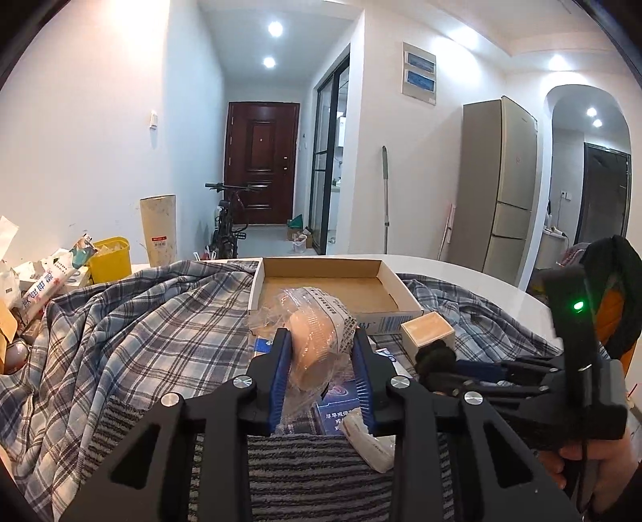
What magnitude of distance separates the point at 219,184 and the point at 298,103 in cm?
273.4

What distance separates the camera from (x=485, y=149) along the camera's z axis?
4.560ft

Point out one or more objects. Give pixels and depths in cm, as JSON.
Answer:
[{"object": "wrapped roll", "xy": [317, 345], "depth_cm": 10.5}]

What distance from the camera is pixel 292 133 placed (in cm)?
370.7

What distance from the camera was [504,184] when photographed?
4.274 ft

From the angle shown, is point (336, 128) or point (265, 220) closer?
point (336, 128)

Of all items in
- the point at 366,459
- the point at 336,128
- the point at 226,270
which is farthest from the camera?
the point at 336,128

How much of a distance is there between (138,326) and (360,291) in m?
0.370

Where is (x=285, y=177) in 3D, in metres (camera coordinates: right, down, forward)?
(-0.609, -1.604, 3.980)

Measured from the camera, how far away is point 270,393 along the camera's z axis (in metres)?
0.074

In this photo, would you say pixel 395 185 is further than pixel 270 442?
Yes

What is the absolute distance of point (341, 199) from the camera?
6.022ft

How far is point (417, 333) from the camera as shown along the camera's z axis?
10.45 inches

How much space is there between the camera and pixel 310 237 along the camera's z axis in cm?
315.6

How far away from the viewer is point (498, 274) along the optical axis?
1598 mm

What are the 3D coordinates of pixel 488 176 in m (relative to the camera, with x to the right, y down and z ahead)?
(1.246, -0.705, 1.428)

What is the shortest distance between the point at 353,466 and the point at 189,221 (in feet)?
7.335

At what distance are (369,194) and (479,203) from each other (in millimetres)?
882
